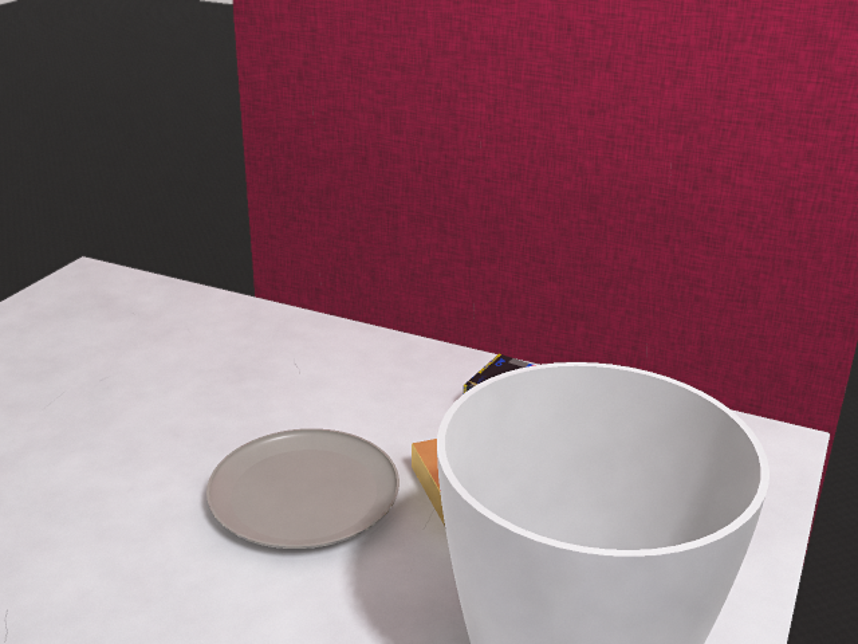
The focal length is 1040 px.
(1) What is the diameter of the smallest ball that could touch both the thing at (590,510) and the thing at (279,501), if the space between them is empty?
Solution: 8 centimeters
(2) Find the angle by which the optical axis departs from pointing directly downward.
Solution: 61 degrees
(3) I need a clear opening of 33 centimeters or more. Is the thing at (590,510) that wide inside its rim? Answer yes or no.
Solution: No
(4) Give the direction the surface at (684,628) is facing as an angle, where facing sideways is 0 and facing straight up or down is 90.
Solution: 9 degrees
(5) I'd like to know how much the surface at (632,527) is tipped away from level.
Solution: 79 degrees
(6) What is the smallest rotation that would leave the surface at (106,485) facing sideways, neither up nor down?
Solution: 90 degrees
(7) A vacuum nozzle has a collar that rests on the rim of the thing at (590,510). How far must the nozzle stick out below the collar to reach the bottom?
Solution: 13 centimeters
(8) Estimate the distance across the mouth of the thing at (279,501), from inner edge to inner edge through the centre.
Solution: 14 centimeters
